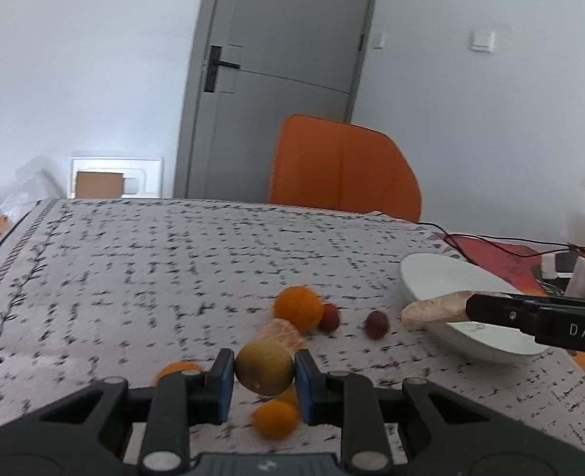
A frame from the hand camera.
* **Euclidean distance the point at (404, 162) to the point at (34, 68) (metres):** 1.66
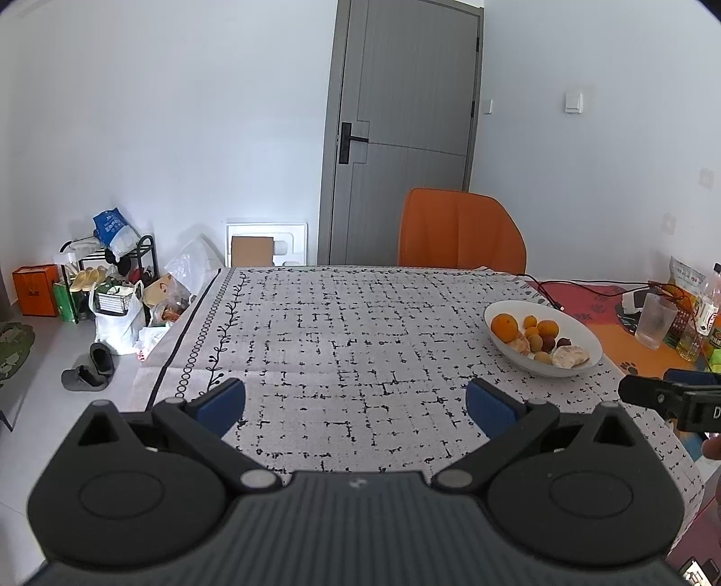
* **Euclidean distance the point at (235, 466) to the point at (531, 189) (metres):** 1.63
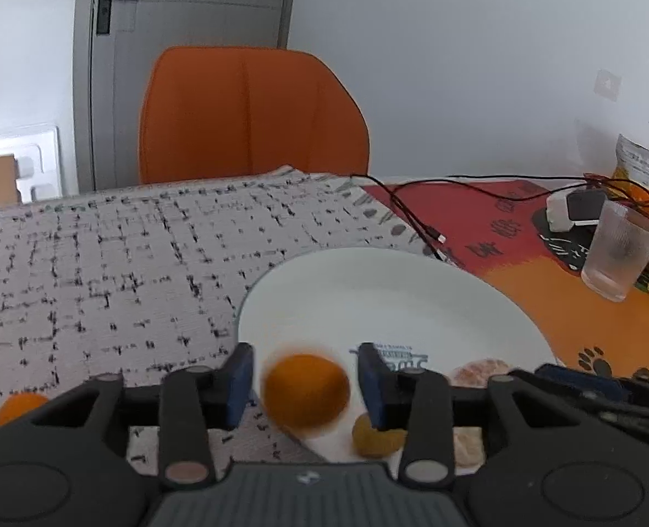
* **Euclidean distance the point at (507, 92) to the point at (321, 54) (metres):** 0.83
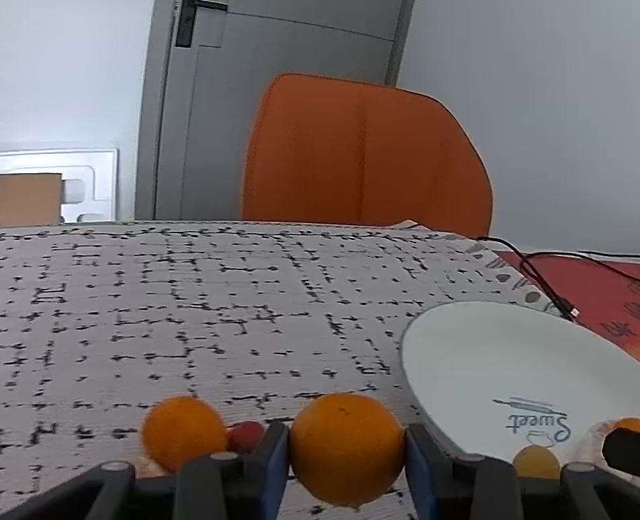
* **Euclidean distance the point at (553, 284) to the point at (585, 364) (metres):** 0.23
